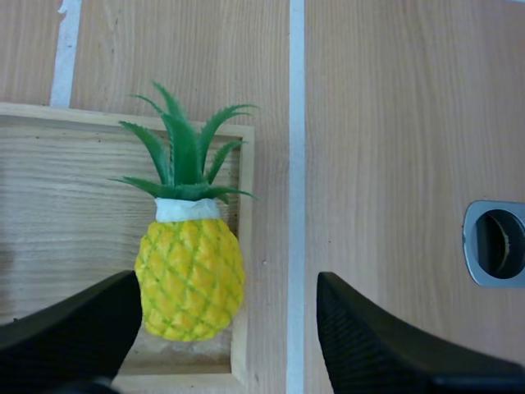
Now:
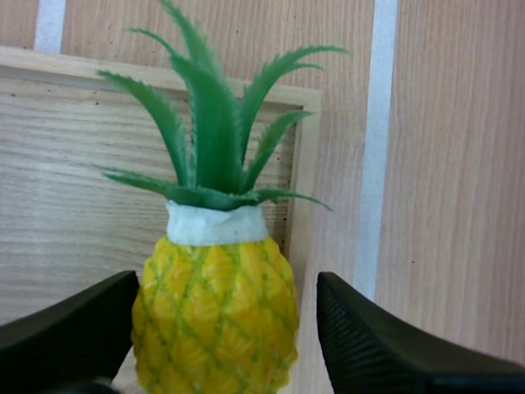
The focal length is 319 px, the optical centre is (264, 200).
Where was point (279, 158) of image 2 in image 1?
[229, 173]
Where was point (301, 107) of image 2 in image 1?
[241, 138]
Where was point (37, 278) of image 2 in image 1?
[55, 267]
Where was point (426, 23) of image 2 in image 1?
[324, 80]
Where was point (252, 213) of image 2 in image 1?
[209, 202]
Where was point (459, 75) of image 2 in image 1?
[350, 113]
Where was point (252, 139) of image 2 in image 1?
[208, 160]
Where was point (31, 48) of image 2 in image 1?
[48, 105]
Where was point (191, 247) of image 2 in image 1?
[172, 222]
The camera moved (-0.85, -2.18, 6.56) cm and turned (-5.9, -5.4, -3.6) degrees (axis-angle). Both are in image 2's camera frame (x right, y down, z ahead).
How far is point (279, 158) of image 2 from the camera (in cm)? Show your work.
Same point in image 1: (229, 173)
Lens distortion: small
Corrected for the turn = (229, 173) rotated by (5.9, 5.4, 3.6) degrees = (262, 139)
Parallax in y = 139 - 158 = -19 px
Pixels from centre = 139 - 200 = -61 px
Depth = (focal length · move down - pixels from centre · move ahead) / parallax = (319 · (-2.18) - (-61) · 6.56) / (-19) = (-695.42 - (-400.16)) / (-19) = -295.26 / (-19) = 15.5 cm
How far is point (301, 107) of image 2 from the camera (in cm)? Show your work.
Same point in image 1: (241, 138)
Lens distortion: small
Corrected for the turn = (241, 138) rotated by (5.9, 5.4, 3.6) degrees = (276, 103)
Parallax in x = 276 - 301 = -25 px
Pixels from centre = 276 - 264 = 12 px
Depth = (focal length · move right - pixels from centre · move ahead) / parallax = (319 · (-0.85) - 12 · 6.56) / (-25) = (-271.15 - 78.72) / (-25) = -349.87 / (-25) = 14.0 cm
